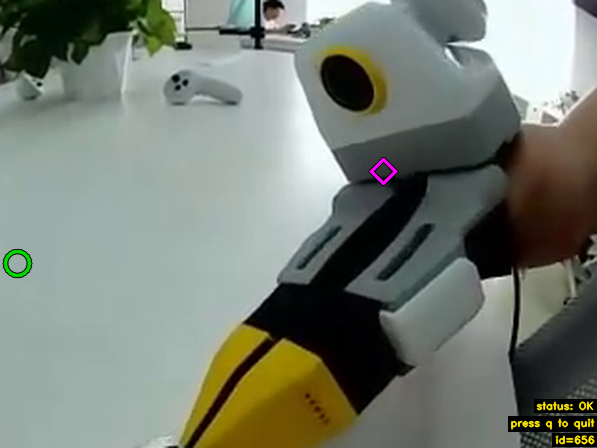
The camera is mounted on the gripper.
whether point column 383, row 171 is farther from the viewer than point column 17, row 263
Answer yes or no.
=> no
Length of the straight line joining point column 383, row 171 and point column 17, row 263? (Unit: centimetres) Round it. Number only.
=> 23
